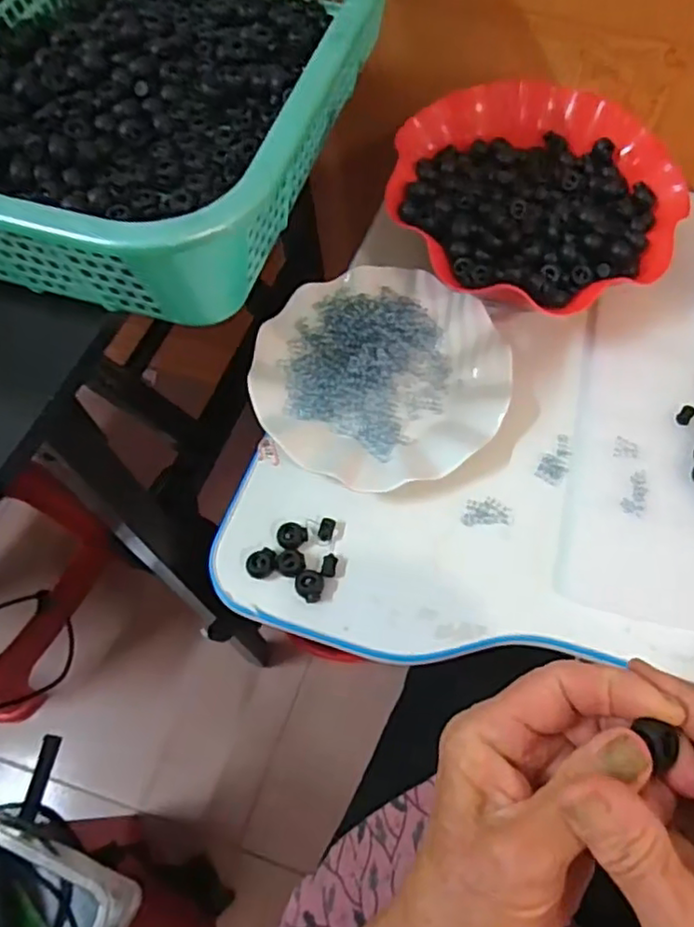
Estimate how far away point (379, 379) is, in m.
0.457
